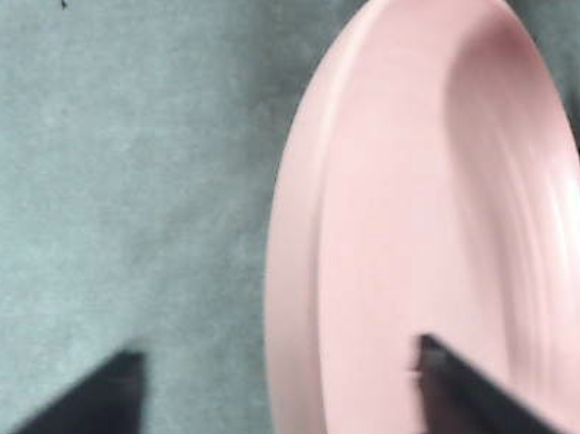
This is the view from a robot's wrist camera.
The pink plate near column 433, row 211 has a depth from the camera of 9 inches.
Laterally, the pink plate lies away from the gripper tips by 2 inches right.
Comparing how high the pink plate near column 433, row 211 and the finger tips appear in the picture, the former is higher.
